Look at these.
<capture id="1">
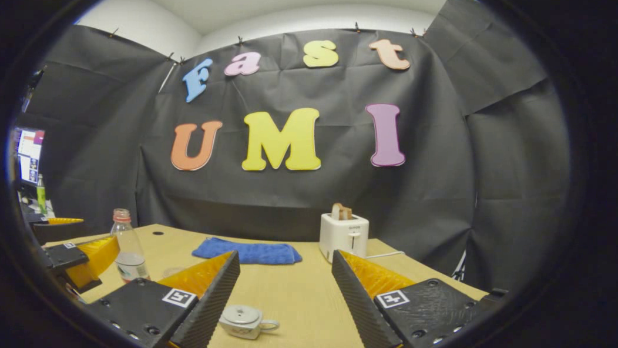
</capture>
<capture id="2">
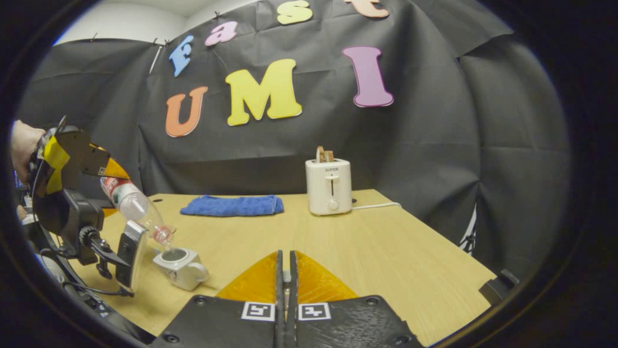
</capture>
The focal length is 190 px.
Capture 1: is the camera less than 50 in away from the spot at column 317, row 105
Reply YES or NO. YES
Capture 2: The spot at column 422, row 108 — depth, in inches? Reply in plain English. I'd estimate 21.9 in.
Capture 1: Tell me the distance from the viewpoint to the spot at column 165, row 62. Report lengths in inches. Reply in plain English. 34.2 in or so.
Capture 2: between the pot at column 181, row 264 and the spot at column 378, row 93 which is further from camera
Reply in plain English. The spot at column 378, row 93 is farther.
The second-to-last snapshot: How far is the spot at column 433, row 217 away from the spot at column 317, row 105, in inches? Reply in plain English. approx 29.6 in
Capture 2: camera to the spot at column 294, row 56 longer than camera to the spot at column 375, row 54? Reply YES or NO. YES
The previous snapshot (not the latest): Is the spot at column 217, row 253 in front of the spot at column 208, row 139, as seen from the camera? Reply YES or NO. YES
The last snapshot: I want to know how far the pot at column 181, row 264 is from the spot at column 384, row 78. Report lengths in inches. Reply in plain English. Looks like 31.3 in.
